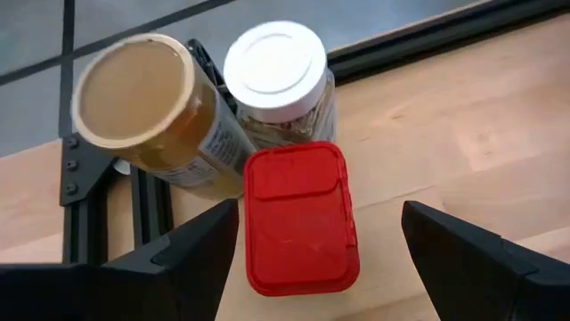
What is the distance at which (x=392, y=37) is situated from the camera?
0.22m

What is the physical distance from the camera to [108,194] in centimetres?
24.2

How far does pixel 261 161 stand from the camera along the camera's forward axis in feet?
0.45

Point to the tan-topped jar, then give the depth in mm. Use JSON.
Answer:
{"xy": [146, 106], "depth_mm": 125}

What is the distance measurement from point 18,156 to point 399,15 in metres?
1.42

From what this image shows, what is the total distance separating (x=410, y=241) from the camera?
10.0 centimetres

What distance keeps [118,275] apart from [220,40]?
151.7cm

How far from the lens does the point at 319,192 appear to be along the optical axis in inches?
4.97

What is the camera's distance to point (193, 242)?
0.07 meters

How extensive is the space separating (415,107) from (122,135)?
0.20m

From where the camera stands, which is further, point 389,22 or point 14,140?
point 14,140

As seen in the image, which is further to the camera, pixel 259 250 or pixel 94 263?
pixel 94 263

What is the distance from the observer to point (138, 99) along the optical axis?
12.7 cm

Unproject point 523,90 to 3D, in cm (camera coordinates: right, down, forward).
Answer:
(17.4, -5.4, 21.0)

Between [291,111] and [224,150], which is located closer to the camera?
[291,111]

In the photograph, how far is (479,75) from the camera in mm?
220

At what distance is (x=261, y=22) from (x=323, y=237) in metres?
1.46

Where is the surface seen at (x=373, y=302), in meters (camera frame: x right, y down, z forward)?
(0.055, 0.089, 0.184)
